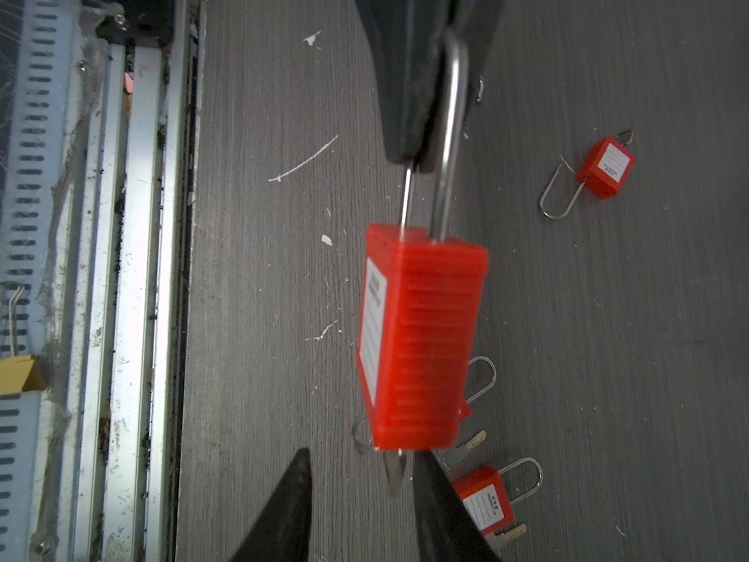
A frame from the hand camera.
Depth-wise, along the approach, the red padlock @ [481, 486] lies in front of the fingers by 102 mm.
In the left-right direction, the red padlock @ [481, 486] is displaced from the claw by 100 mm right.
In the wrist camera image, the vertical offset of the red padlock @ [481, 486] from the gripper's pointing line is 176 mm down.
